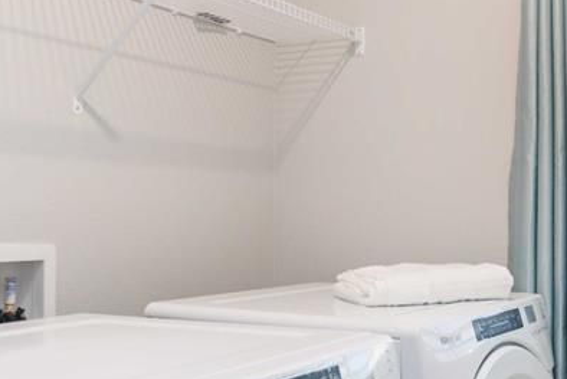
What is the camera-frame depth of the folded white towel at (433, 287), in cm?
185.6
